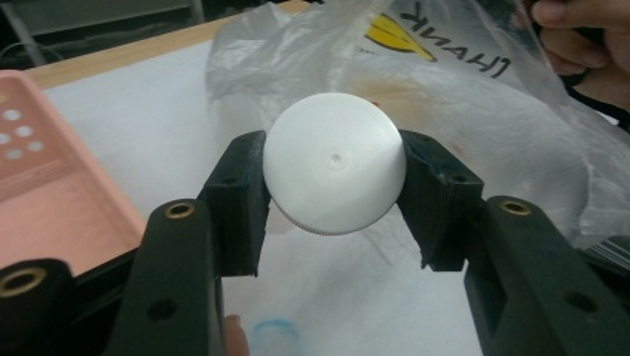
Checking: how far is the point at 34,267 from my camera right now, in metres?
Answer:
0.058 m.
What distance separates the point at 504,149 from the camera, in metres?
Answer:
0.359 m.
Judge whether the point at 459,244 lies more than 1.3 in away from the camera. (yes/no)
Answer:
Yes.
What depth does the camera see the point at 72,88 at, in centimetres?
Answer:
37.2 cm.
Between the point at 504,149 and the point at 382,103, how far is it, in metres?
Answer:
0.147 m.
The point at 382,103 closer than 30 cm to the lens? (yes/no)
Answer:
No.
